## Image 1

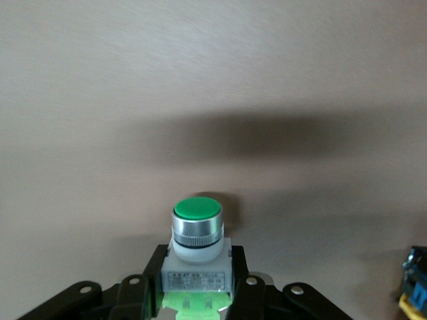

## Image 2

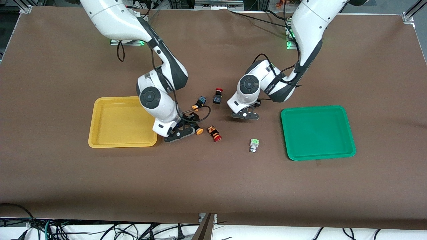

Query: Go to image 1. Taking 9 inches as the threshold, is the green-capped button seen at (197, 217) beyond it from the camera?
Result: No.
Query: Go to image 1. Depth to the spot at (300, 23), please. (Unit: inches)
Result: 5.2 inches.
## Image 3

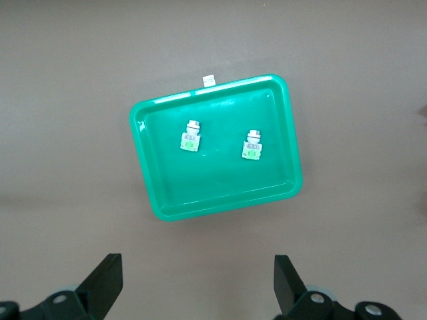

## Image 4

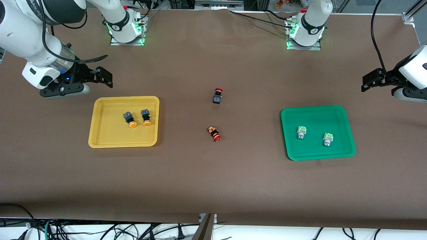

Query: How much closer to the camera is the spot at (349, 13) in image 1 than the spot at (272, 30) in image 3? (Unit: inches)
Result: 15.7 inches.
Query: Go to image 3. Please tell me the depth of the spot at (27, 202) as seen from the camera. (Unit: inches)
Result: 23.3 inches.
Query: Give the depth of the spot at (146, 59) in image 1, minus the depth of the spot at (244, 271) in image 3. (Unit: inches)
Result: -18.9 inches.
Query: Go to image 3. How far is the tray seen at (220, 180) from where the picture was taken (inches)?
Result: 22.9 inches.
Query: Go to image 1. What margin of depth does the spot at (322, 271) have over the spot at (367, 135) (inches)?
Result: 1.2 inches.
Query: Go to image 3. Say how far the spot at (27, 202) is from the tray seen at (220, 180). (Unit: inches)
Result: 17.7 inches.
